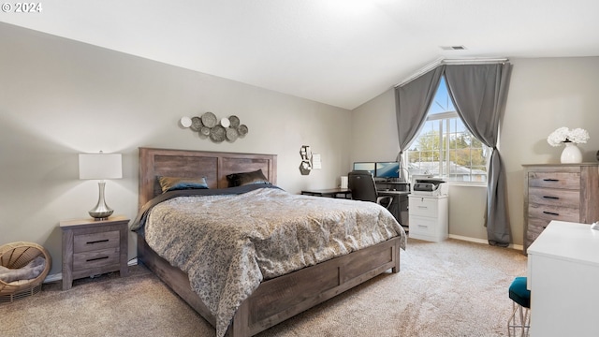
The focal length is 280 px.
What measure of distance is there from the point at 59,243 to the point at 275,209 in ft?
7.54

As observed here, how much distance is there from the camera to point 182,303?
224 cm

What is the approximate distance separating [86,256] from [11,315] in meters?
0.62

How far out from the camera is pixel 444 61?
439 cm

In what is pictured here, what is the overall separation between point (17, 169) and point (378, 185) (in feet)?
16.1

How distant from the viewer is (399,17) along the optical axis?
310 centimetres

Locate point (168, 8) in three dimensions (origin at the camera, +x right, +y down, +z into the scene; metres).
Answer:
(-1.22, -1.48, 2.59)

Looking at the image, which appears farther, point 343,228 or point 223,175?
point 223,175

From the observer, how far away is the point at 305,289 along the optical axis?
6.63 feet

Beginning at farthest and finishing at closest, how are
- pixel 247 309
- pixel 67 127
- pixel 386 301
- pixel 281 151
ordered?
pixel 281 151
pixel 67 127
pixel 386 301
pixel 247 309

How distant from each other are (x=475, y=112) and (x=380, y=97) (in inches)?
69.1

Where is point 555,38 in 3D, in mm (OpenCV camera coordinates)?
(2857, -1447, 3113)

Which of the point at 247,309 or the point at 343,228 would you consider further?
the point at 343,228

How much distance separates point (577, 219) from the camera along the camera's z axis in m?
3.09

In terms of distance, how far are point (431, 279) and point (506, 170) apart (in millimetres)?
2313

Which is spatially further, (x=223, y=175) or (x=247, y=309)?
(x=223, y=175)

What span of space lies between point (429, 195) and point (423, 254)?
1.04m

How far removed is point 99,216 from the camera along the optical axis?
2752mm

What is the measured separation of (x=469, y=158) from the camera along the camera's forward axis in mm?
4414

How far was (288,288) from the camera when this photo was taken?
75.2 inches

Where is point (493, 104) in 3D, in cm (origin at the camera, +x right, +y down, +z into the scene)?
(280, -92, 402)

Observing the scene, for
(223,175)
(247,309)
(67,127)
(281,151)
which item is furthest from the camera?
(281,151)

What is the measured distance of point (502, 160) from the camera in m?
4.00
